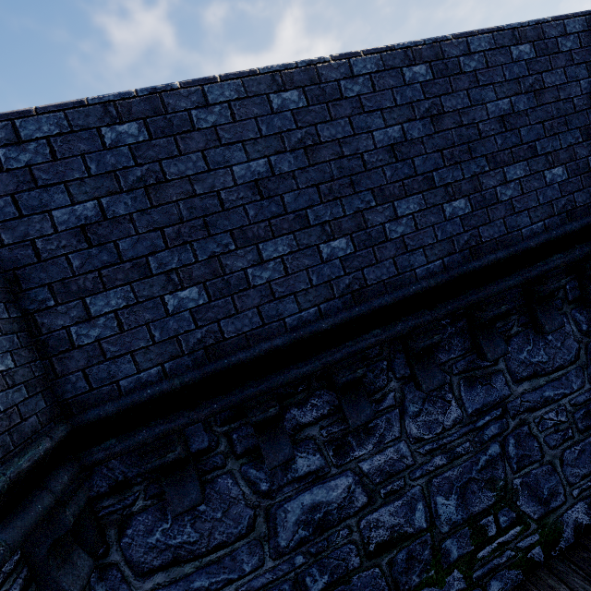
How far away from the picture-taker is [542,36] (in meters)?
3.57

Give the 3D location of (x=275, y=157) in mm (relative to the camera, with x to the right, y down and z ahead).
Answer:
(-189, -1318, 2820)

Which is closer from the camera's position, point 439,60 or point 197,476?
point 197,476

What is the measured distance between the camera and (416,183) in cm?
317

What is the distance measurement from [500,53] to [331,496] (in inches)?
217

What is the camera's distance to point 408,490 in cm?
369

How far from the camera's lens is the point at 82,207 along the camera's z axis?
245 cm

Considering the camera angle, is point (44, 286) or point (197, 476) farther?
point (197, 476)

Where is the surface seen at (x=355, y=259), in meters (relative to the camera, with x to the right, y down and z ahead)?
(0.61, -0.36, 3.00)

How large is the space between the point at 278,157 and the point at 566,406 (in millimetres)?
5239

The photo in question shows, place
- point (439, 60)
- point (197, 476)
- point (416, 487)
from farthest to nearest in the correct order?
point (416, 487) > point (439, 60) > point (197, 476)

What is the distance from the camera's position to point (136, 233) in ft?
8.34

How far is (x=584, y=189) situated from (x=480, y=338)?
7.40 ft

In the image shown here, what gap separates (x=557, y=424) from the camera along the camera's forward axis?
424 cm

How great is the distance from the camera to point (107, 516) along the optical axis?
2928 mm

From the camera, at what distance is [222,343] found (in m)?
2.70

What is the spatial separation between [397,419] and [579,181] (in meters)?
3.74

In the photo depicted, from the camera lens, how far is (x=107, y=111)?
2.50 meters

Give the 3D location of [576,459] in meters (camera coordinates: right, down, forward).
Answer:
(4.11, 2.40, 4.32)

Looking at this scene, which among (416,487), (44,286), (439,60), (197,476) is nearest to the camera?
(44,286)

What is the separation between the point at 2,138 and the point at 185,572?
4359 millimetres

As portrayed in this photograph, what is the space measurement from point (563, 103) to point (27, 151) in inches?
226

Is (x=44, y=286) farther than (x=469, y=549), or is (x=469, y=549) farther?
(x=469, y=549)
